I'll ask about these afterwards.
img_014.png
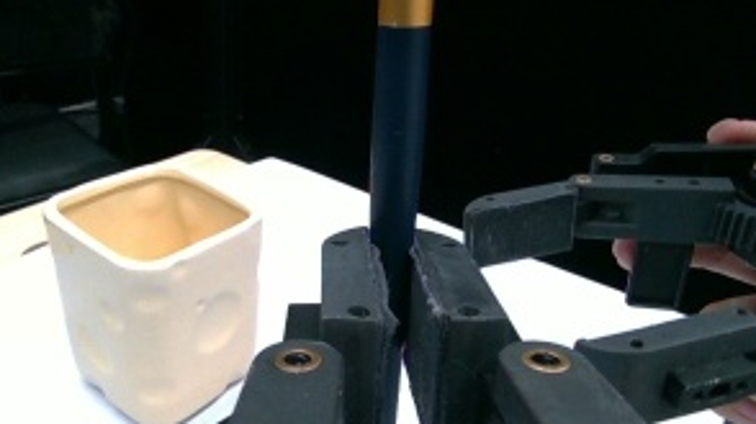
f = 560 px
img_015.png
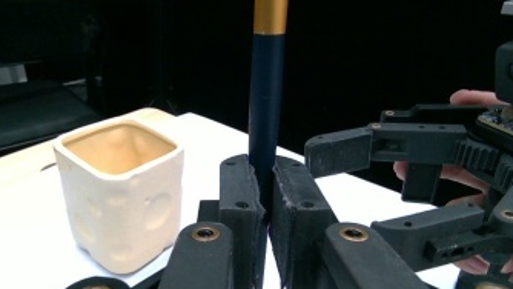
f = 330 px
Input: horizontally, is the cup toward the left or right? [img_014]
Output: left
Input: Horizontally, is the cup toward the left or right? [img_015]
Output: left
